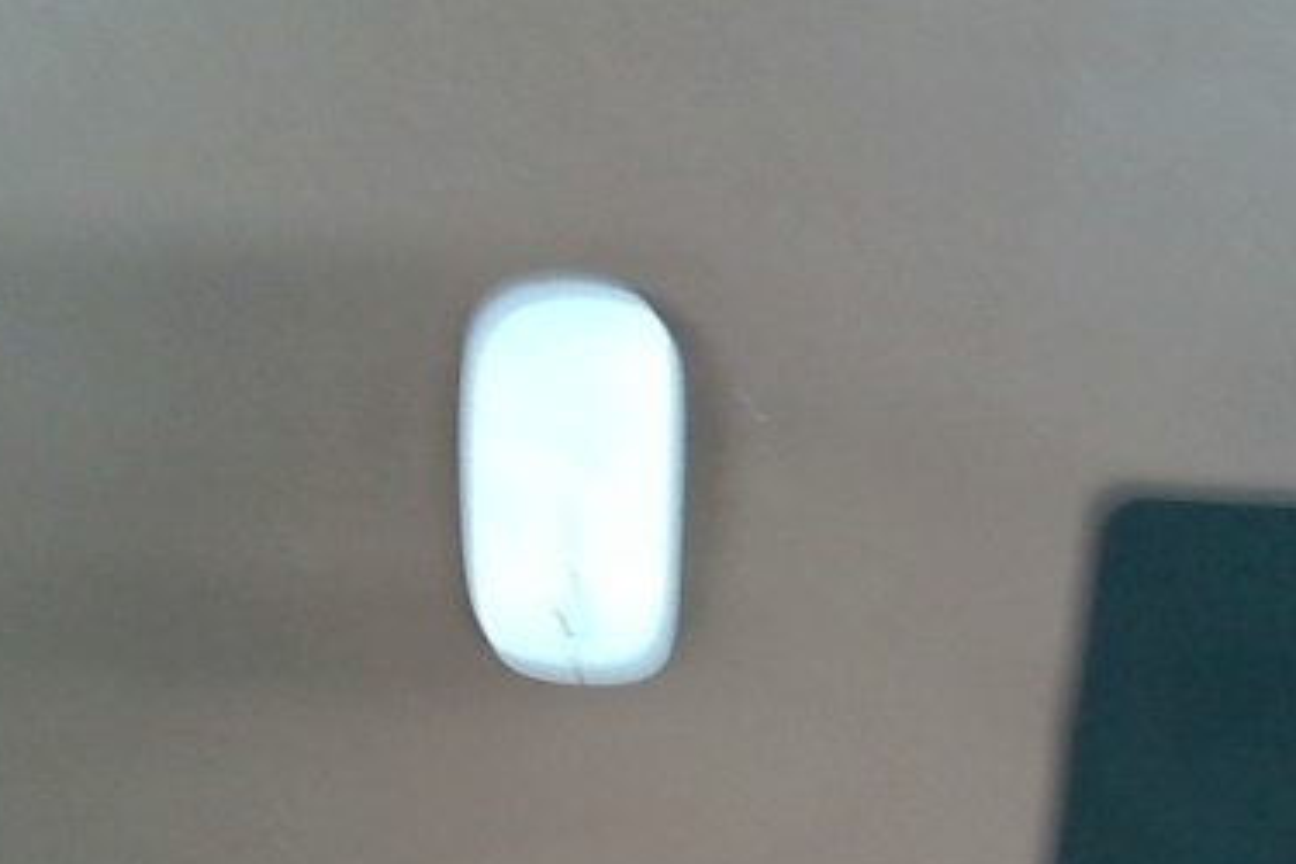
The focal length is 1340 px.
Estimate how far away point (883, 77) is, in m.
0.351
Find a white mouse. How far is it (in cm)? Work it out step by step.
Location: (575, 385)
Endpoints: (571, 278), (571, 682)
Apparent size = 682 - 278 = 404 px
Physical size ≈ 11.8 cm
Depth = focal length * physical size / apparent size = 1340 * 11.8 / 404 = 39.1 cm
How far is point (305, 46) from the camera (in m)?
0.352
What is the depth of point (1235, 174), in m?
0.356
